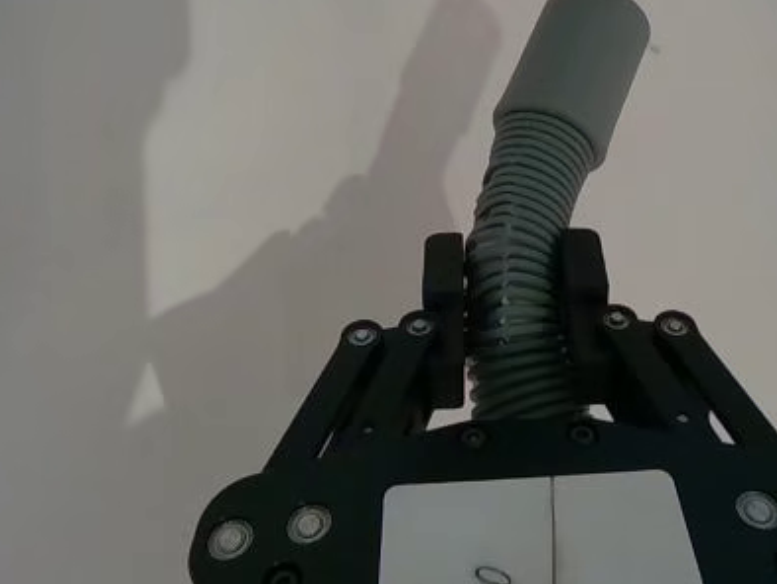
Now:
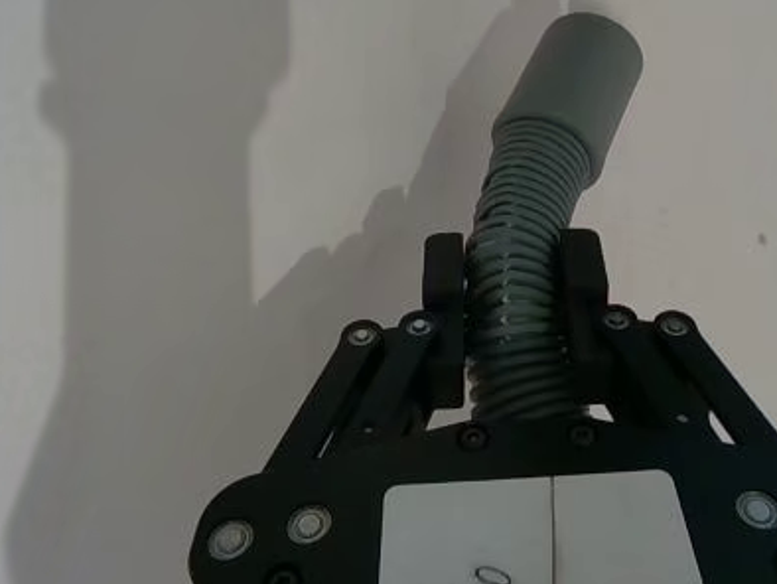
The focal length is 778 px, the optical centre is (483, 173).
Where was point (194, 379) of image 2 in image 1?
[93, 158]
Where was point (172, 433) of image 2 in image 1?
[81, 204]
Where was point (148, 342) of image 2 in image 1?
[45, 126]
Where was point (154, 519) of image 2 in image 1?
[78, 277]
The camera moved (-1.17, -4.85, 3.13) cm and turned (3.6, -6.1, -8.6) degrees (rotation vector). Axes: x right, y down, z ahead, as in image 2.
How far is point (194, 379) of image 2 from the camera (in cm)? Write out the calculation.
Match in image 1: (93, 158)
Lens distortion: small
Without the rotation = (93, 158) rotated by (-3.6, 6.1, 8.6) degrees = (195, 157)
Disparity in y = 157 - 379 = -222 px
Pixels from centre = 157 - 173 = -16 px
Depth = (focal length × move down - pixels from centre × move ahead) / disparity = (778 × (-4.85) - (-16) × 3.13) / (-222) = (-3773.3 - (-50.08)) / (-222) = -3723.22 / (-222) = 16.8 cm
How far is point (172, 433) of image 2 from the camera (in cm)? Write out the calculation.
Match in image 1: (81, 204)
Lens distortion: small
Without the rotation = (81, 204) rotated by (-3.6, 6.1, 8.6) degrees = (176, 199)
Disparity in y = 199 - 433 = -234 px
Pixels from centre = 199 - 173 = 26 px
Depth = (focal length × move down - pixels from centre × move ahead) / disparity = (778 × (-4.85) - 26 × 3.13) / (-234) = (-3773.3 - 81.38) / (-234) = -3854.68 / (-234) = 16.5 cm
